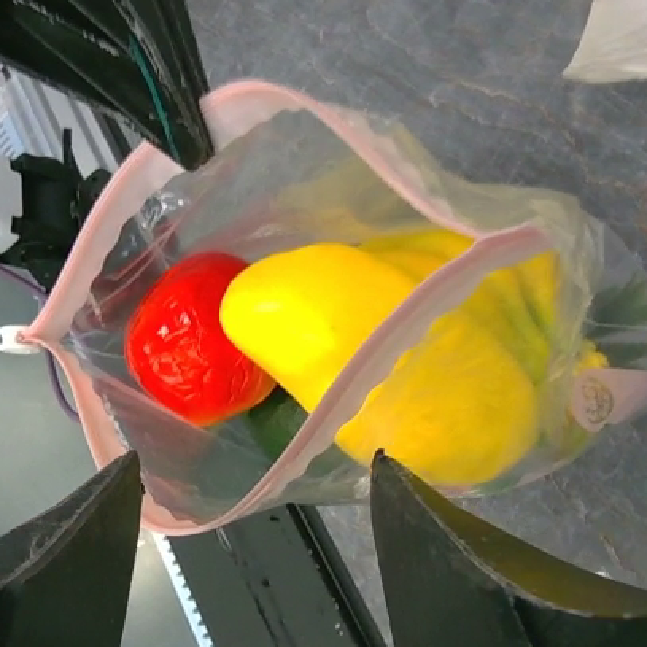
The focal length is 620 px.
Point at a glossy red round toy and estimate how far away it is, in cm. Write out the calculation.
Pixel: (183, 361)
Opposite edges: (175, 266), (212, 423)
Apparent size = √((212 − 175)² + (423 − 266)²) = 161 px
Real size ≈ 6.6 cm
Distance = focal length × real size / apparent size = 620 × 6.6 / 161 = 25.4 cm
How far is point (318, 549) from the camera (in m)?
0.481
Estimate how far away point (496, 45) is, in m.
0.459
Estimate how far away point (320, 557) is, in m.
0.480
